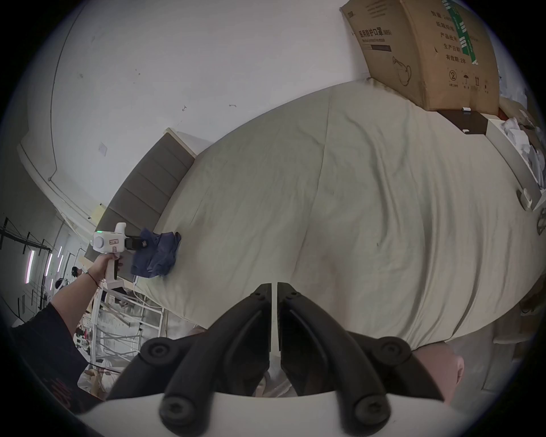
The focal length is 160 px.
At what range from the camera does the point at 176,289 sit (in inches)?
16.51

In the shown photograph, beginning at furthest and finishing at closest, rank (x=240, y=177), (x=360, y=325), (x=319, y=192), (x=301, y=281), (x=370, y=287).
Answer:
(x=240, y=177), (x=319, y=192), (x=301, y=281), (x=370, y=287), (x=360, y=325)

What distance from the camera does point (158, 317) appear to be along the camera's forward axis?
43.60 inches

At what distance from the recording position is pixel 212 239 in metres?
0.453

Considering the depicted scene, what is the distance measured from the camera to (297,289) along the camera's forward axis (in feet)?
0.840

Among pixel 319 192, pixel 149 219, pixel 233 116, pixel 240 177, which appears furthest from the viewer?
pixel 233 116

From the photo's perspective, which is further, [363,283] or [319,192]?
[319,192]

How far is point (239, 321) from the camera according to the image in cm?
6.5

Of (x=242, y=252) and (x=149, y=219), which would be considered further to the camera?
(x=149, y=219)

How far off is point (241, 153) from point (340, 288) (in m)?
0.681

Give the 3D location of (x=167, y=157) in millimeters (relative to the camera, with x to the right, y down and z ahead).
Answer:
(-824, -483, 1037)

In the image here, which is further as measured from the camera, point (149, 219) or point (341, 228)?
point (149, 219)

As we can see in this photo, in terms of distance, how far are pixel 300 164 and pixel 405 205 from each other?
0.288 metres

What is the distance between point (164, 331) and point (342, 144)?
5.769 ft

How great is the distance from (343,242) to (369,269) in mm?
65

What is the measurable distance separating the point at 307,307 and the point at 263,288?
3.7 cm

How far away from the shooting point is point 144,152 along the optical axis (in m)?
1.278

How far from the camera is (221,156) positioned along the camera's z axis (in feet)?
2.770

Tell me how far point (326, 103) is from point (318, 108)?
50 millimetres

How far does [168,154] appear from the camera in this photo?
3.427 feet

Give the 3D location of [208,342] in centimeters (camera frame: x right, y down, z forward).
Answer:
(-2.6, 4.9, 4.9)

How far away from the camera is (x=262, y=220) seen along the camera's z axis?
387 mm

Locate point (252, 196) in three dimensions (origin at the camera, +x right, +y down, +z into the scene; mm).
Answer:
(-59, -64, 462)
